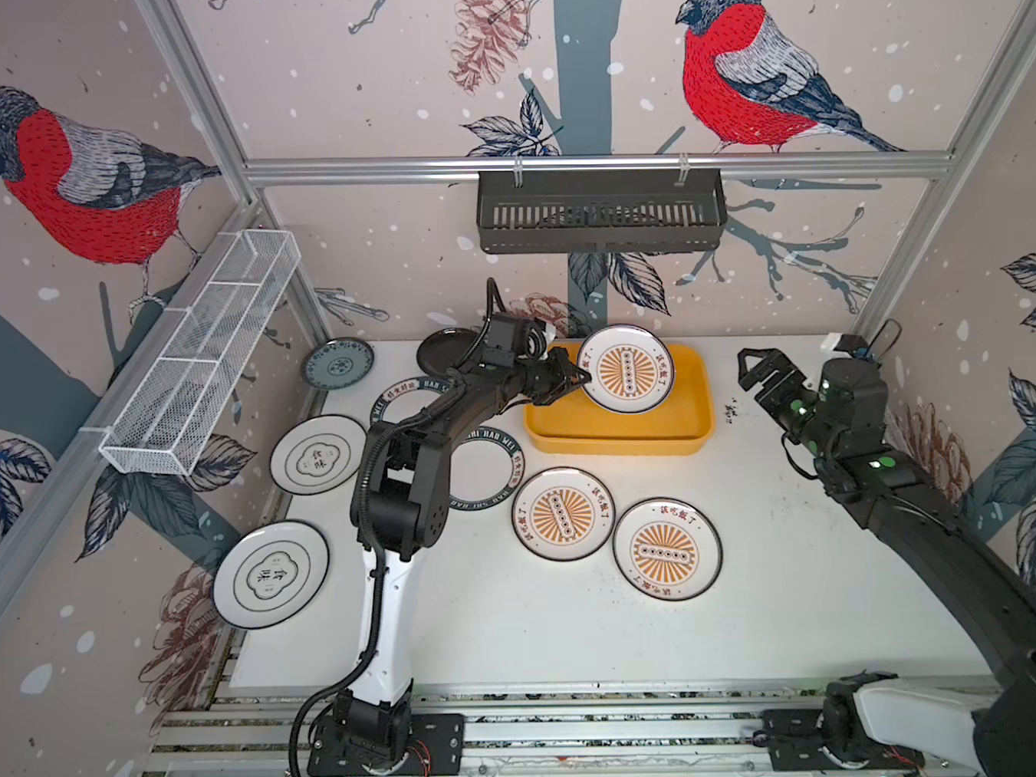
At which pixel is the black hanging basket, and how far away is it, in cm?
(542, 216), 107.1 cm
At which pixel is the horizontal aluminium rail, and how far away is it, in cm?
(514, 163), 91.5 cm
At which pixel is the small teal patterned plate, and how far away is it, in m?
(340, 361), 1.203 m
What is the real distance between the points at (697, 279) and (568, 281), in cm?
26.8
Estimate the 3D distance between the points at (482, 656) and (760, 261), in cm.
88.5
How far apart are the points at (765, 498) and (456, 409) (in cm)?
58.7
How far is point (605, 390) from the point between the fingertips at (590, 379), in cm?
3.4
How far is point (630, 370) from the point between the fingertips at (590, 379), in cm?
7.8
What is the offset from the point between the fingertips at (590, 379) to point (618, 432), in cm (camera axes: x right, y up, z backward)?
5.0, -9.4, 0.9
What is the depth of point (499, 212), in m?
0.955
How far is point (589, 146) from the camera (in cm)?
95.3
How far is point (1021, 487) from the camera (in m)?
0.816
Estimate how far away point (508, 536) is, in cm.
94.4
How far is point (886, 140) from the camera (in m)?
0.934
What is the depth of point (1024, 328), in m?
0.797
